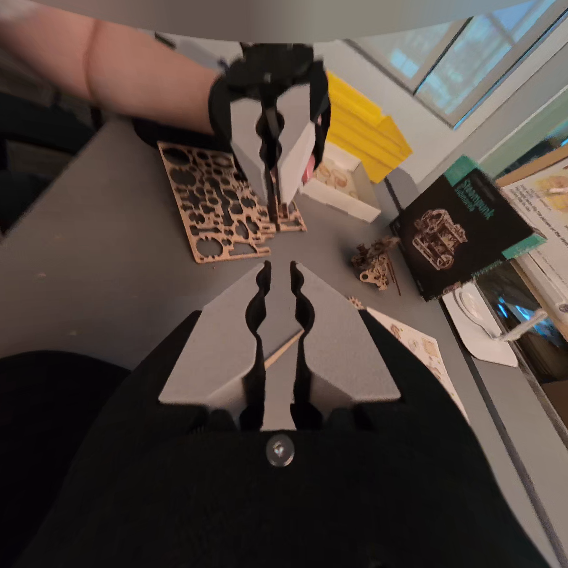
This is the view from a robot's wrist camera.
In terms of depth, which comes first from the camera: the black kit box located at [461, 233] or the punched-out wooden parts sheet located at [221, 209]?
the punched-out wooden parts sheet

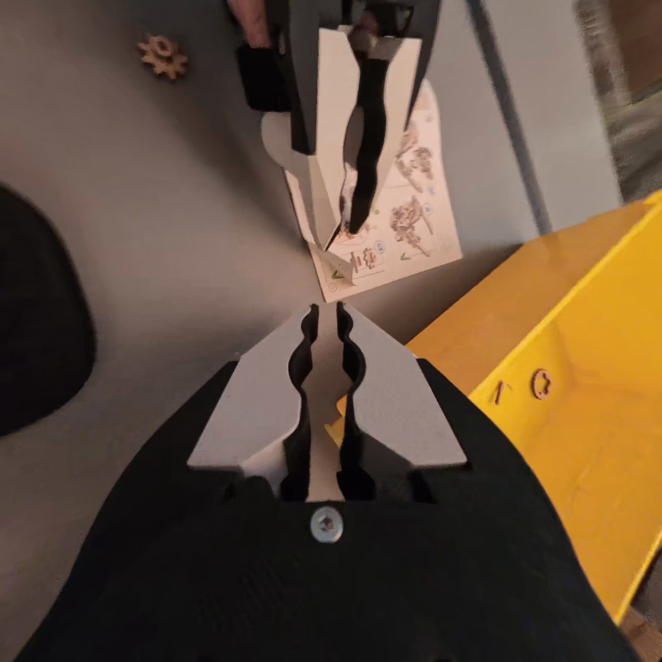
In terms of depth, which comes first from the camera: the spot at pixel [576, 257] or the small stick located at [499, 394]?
the spot at pixel [576, 257]

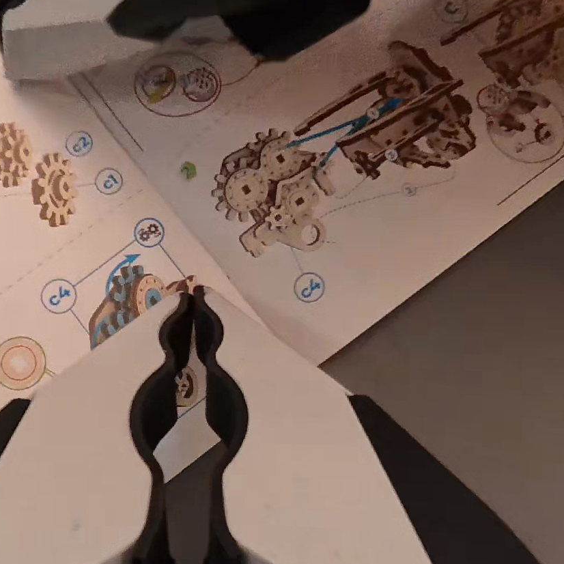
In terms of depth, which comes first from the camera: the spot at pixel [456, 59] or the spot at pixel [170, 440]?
the spot at pixel [170, 440]

